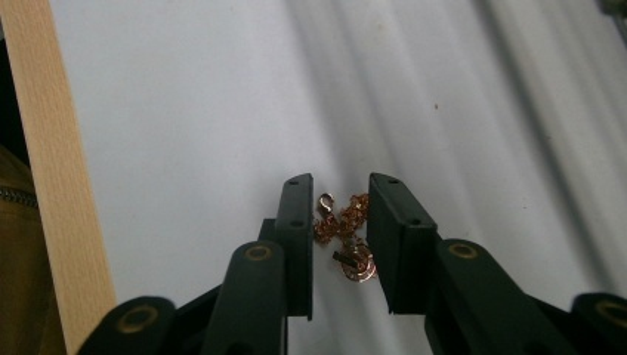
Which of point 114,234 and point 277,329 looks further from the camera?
point 114,234

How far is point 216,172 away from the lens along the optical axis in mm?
114

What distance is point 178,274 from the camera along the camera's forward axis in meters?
0.11

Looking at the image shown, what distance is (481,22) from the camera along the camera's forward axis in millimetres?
122

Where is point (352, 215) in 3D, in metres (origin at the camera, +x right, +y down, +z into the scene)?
(0.014, 0.013, 0.111)

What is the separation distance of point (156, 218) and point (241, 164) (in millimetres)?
35

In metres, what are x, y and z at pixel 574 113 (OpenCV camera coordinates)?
(0.096, -0.024, 0.117)

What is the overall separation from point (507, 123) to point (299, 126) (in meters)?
0.08

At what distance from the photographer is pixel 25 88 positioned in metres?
0.14

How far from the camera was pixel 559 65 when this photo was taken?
12.0 centimetres

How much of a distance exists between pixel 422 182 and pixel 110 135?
0.11 m

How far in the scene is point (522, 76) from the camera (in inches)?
4.69

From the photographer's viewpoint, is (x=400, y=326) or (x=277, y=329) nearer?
(x=277, y=329)

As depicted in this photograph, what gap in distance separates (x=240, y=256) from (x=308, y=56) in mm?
83

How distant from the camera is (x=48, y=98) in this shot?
5.36 inches

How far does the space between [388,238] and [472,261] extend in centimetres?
1.9

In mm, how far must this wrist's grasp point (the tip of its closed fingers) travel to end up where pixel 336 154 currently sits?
15

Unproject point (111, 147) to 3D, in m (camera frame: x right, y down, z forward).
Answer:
(-0.072, -0.011, 0.115)

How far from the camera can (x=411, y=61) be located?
120 millimetres

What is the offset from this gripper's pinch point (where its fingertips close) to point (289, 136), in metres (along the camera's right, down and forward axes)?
(-0.017, -0.021, 0.003)

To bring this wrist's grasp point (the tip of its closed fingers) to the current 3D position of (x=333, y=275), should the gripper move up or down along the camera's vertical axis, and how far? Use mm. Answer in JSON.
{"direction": "down", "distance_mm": 27}

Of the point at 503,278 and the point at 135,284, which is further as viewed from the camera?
the point at 135,284

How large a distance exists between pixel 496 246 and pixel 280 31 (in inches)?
4.32

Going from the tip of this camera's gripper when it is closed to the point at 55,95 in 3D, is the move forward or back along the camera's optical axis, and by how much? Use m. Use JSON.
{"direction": "forward", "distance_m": 0.024}

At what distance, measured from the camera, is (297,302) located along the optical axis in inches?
2.79
